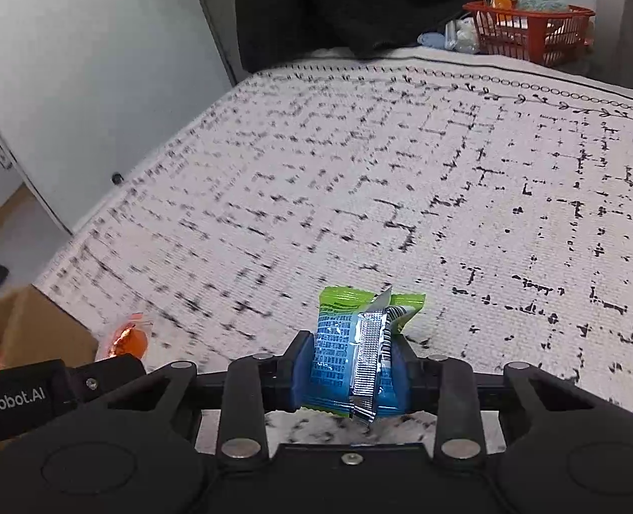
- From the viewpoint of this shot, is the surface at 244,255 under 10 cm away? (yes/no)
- No.
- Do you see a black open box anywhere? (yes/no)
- No.
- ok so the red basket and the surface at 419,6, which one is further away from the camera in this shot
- The surface at 419,6.
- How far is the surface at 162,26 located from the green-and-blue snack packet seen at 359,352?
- Approx. 149.5 cm.
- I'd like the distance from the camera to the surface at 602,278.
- Approx. 17.6 cm.
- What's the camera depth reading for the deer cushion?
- Not visible.
